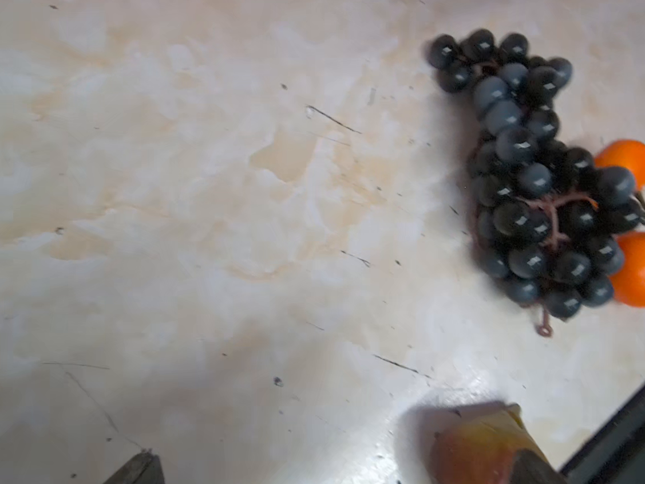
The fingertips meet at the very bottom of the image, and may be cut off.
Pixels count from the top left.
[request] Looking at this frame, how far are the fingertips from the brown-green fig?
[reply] I'd put it at 9.6 centimeters.
